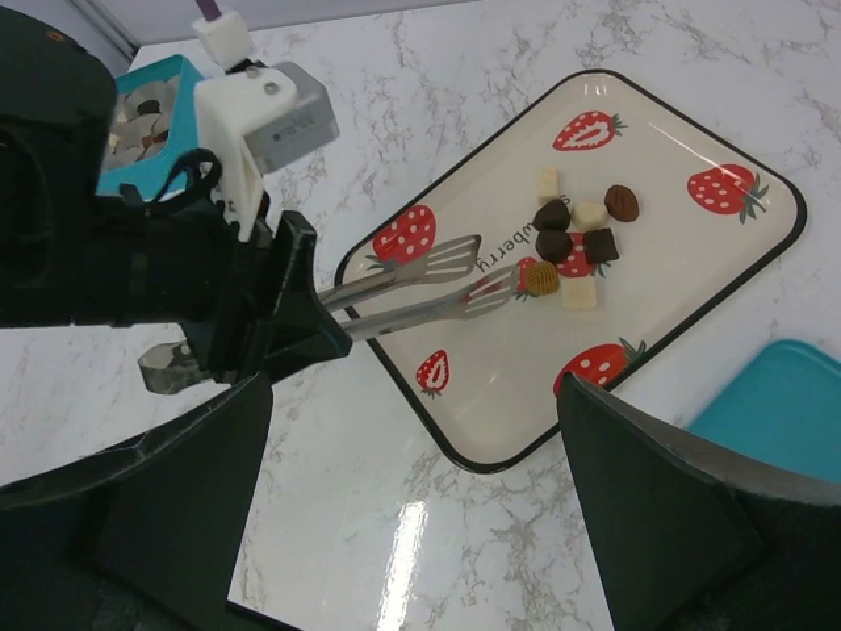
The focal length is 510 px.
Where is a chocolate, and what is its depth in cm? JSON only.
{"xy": [553, 243], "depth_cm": 45.6}
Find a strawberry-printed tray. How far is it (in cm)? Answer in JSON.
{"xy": [480, 380], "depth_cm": 44.3}
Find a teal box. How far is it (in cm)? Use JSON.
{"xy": [147, 174], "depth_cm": 64.3}
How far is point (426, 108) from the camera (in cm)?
58.8
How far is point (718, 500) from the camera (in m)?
0.07
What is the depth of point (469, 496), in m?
0.41
